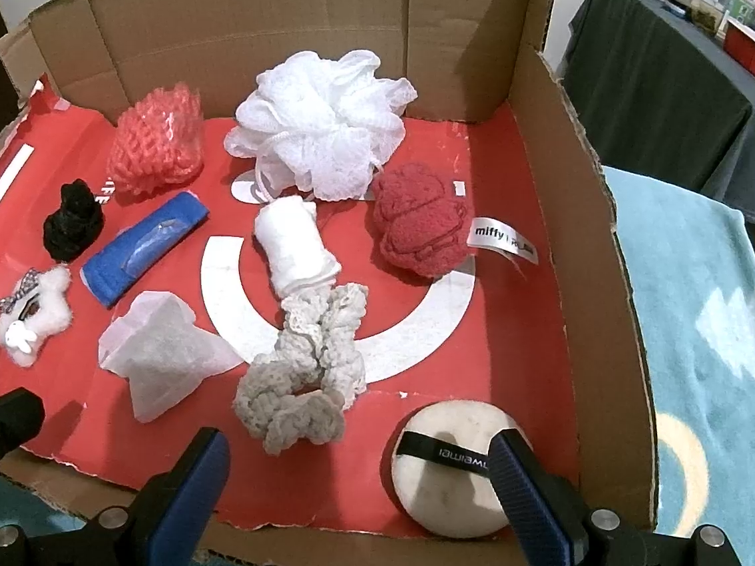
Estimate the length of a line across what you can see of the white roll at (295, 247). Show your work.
True size: about 2.6 cm
Endpoints: (266, 258), (321, 239)
Apparent size = sqrt((321 - 266)^2 + (258 - 239)^2) = 58 px
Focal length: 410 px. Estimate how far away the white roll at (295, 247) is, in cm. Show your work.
Distance = focal length * true size / apparent size = 410 * 2.6 / 58 = 18.4 cm
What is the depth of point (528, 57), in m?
0.18
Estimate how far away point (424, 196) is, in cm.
17.5
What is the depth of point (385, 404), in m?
0.16
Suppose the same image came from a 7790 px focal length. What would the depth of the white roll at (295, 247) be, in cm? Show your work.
Distance = focal length * true size / apparent size = 7790 * 2.6 / 58 = 349.2 cm
